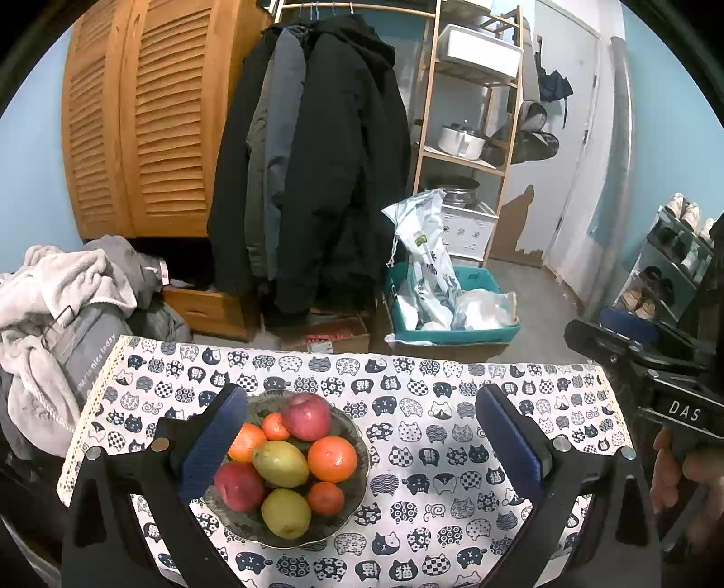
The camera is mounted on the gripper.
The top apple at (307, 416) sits 34.6 cm from the camera.
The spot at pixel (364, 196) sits 60.6 cm from the camera.
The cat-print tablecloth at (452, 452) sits 38.7 cm from the camera.
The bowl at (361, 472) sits 31.8 cm from the camera.
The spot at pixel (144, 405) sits 36.4 cm from the camera.
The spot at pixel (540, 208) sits 151.0 cm from the camera.
